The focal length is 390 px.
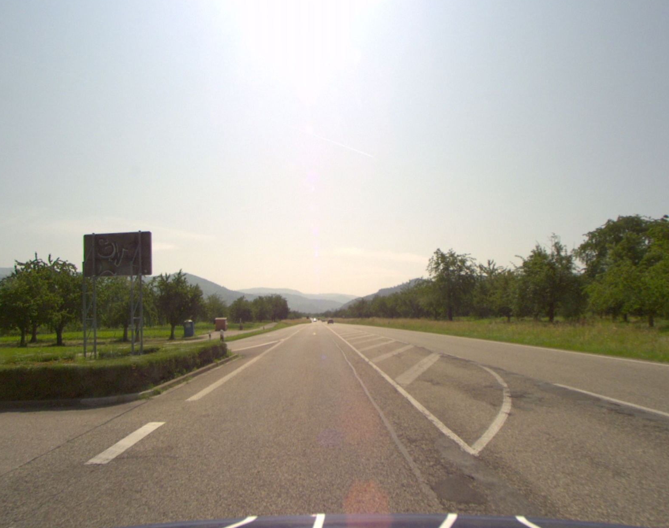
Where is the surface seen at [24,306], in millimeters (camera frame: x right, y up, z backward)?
(-23617, -3287, -28596)

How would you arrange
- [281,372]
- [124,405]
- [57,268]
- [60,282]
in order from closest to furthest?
[124,405] → [281,372] → [60,282] → [57,268]

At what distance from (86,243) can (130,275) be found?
1.80 m

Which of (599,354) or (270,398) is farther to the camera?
(599,354)

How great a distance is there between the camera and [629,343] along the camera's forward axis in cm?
1492

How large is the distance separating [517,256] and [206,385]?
3093 centimetres

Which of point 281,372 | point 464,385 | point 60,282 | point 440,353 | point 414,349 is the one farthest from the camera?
point 60,282

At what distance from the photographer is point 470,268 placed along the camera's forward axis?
52.7 meters

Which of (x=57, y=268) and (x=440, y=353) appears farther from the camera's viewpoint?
(x=57, y=268)

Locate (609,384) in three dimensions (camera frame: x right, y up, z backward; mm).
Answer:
(6076, -2685, -8534)

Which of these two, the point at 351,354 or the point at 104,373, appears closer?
the point at 104,373

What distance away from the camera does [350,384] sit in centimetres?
927

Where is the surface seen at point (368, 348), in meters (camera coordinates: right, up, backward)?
(1.67, -4.30, -19.19)

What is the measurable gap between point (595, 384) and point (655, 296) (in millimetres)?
18778

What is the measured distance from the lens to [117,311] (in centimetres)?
3678

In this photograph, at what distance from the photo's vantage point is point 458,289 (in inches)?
2134

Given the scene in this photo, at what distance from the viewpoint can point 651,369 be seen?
10.3m

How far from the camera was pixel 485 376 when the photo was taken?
9.91 m

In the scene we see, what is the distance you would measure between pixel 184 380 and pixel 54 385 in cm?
316

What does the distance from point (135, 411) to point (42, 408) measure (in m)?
1.82

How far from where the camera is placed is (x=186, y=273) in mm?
46250

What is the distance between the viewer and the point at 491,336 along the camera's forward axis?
23181 mm

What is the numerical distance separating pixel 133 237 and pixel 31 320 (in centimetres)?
2603
